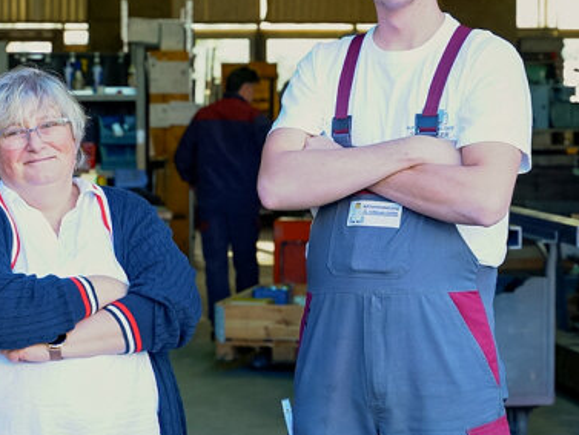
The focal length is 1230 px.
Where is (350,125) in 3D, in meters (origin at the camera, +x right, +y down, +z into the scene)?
(0.11, -0.16, 2.13)

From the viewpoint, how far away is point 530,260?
5426 mm

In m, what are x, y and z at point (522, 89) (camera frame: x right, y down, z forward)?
(0.39, -0.21, 2.08)

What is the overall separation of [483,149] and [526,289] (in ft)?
9.78

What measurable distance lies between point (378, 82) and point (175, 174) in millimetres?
8554

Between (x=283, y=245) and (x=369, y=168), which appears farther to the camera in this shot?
(x=283, y=245)

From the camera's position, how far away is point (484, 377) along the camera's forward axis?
6.59ft

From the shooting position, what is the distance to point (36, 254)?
2144 millimetres

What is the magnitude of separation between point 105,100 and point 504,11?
794 centimetres

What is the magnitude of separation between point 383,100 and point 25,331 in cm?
72

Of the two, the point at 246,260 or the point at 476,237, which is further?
the point at 246,260

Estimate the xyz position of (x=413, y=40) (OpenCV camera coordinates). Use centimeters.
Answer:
(21, -30, 209)

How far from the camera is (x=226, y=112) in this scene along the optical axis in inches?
297

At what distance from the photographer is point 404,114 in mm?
2086

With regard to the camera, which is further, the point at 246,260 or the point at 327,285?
the point at 246,260

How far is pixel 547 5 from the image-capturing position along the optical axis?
18.3m

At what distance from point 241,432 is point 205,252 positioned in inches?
86.7

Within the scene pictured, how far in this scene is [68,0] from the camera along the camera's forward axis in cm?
1711

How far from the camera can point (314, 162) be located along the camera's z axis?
208cm

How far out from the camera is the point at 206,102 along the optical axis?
13.2m

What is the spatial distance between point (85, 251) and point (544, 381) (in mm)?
3144
